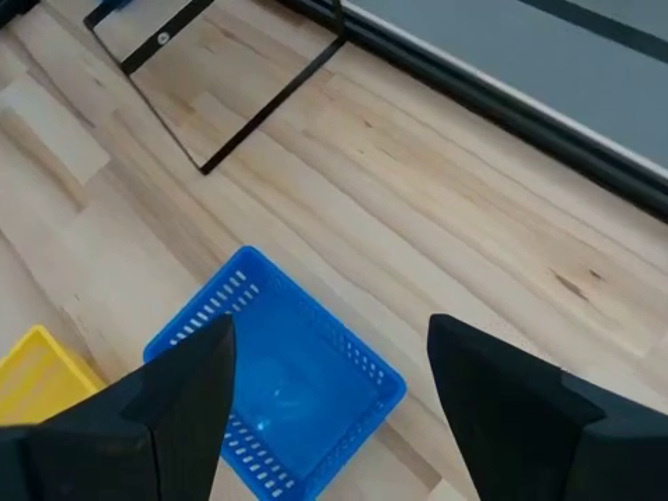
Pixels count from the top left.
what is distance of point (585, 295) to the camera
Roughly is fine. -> I'd estimate 348 millimetres.
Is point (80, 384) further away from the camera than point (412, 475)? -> Yes.
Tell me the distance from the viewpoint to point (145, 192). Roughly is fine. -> I'd say 433 millimetres.
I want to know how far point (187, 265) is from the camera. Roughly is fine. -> Estimated at 398 millimetres.
